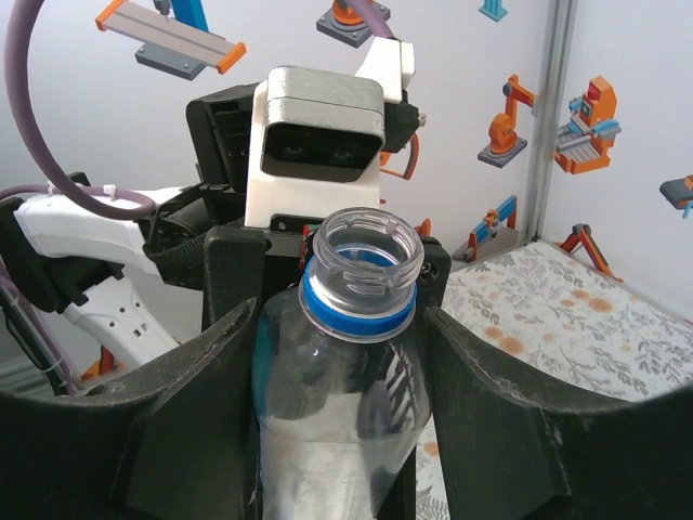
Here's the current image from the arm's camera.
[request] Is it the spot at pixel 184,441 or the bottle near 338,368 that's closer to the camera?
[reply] spot at pixel 184,441
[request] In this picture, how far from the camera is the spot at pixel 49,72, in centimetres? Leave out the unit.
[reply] 55.0
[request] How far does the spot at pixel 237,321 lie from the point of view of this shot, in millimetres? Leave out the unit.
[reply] 121
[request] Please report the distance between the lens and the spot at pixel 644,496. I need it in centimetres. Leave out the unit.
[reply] 4.2
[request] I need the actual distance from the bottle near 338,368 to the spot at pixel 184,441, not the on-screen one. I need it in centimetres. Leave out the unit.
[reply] 4.4
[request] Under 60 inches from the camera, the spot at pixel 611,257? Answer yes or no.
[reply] Yes
